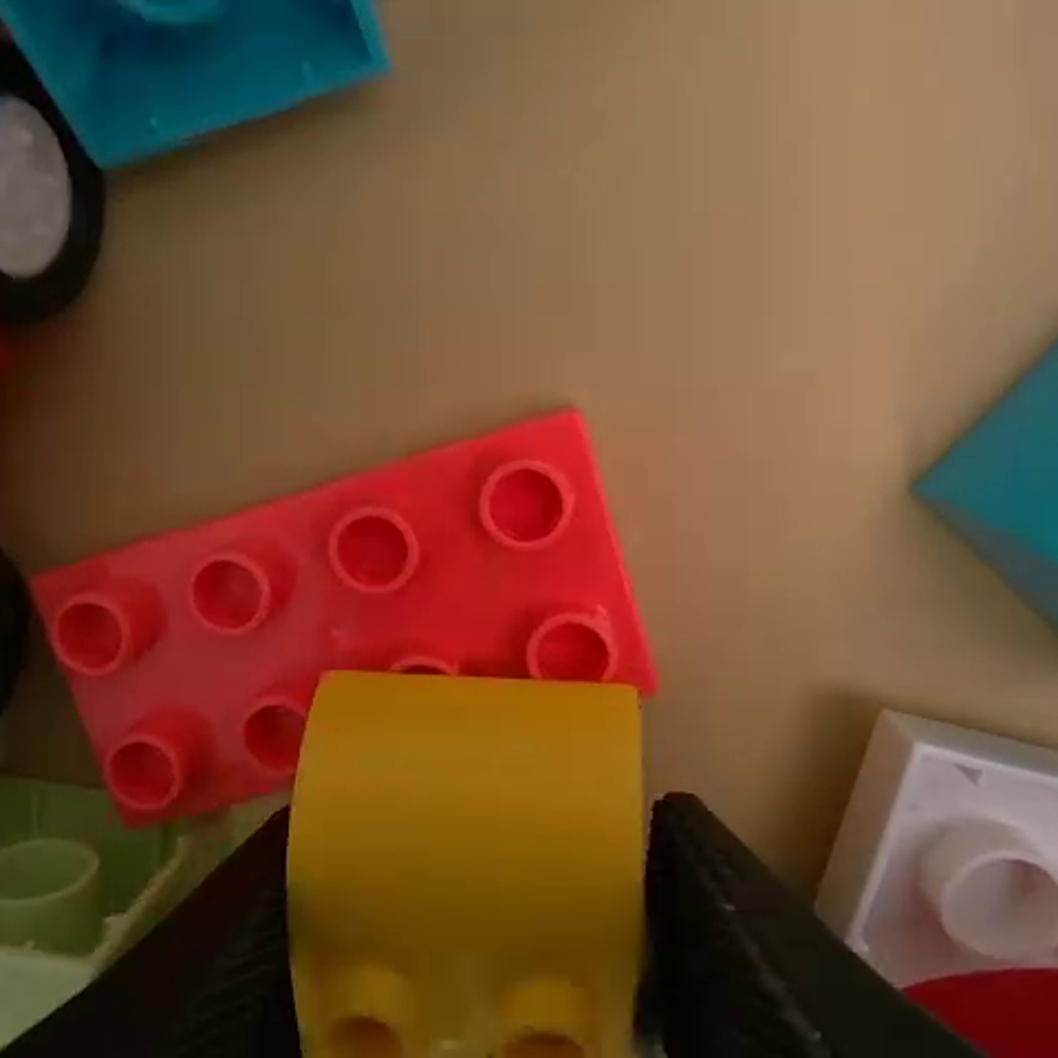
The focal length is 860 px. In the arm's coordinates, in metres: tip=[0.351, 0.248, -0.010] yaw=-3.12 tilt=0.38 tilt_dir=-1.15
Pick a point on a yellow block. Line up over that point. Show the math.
Yellow block: pixel (468, 827)
Spot straight below the gripper: (488, 849)
Error right in the image ≈ 0.001 m
Error up in the image ≈ 0.010 m
Image right, in the arm's axes = (cos(yaw), sin(yaw)) = (cos(-3.12), sin(-3.12)) = (-1.000, -0.022)
Image up, in the arm's axes = (-sin(yaw), cos(yaw)) = (0.022, -1.000)
Move = error right · image right + error up · image up = 0.001 · (-1.000, -0.022) + 0.010 · (0.022, -1.000) = (-0.001, -0.010) m
Goal = tip + move = (0.351, 0.248) + (-0.001, -0.010) = (0.350, 0.238) m
Distance to move = √((-0.001)² + (-0.010)²) = 0.010 m
Already lined up (within 0.02 m)? 0.010 < 0.02, so yes
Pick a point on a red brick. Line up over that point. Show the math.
Red brick: pixel (371, 547)
Spot straight below the gripper: (488, 849)
Error right in the image ≈ -0.011 m
Error up in the image ≈ 0.033 m
Image right, in the arm's axes = (cos(yaw), sin(yaw)) = (cos(-3.12), sin(-3.12)) = (-1.000, -0.022)
Image up, in the arm's axes = (-sin(yaw), cos(yaw)) = (0.022, -1.000)
Move = error right · image right + error up · image up = -0.011 · (-1.000, -0.022) + 0.033 · (0.022, -1.000) = (0.012, -0.033) m
Goal = tip + move = (0.351, 0.248) + (0.012, -0.033) = (0.363, 0.215) m
Distance to move = √(0.012² + (-0.033)²) = 0.035 m
Already lined up (within 0.02 m)? 0.035 ≥ 0.02, so no
